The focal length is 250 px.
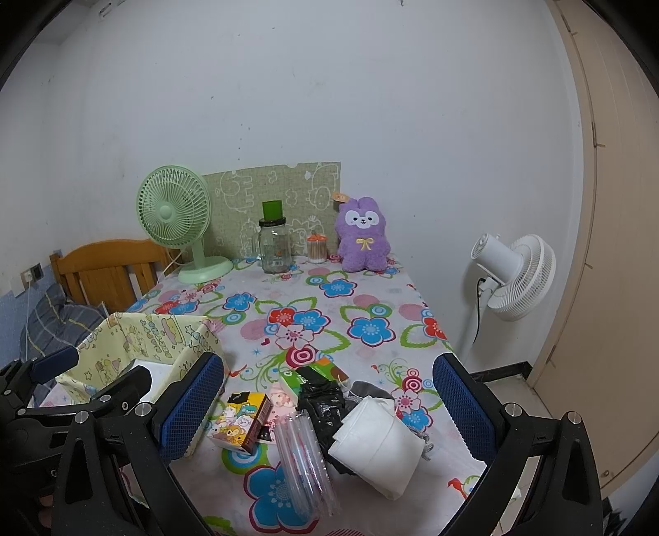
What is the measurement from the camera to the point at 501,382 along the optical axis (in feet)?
3.496

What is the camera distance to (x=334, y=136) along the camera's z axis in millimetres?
647

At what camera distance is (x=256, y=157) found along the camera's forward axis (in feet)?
2.196

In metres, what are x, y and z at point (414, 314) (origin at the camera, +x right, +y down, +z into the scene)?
(0.165, 0.061, 0.458)

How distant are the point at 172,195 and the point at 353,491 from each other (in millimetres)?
636

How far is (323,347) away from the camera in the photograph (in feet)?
1.269

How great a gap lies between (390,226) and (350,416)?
0.647 metres

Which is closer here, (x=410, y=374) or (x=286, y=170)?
(x=410, y=374)

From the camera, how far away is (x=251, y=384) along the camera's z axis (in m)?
0.318

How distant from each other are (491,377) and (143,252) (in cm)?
168.7

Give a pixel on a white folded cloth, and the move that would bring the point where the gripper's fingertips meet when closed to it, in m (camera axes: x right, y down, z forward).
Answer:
[379, 445], offset (0.045, 0.106, 0.057)

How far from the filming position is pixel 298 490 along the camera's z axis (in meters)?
0.162

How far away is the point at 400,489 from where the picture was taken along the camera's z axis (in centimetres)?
16.6

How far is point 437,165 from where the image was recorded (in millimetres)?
673

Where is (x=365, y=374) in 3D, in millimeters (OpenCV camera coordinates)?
(52, 125, 330)

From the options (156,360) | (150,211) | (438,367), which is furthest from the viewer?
(150,211)

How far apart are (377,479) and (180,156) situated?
913 millimetres

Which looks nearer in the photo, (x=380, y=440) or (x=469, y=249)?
(x=380, y=440)
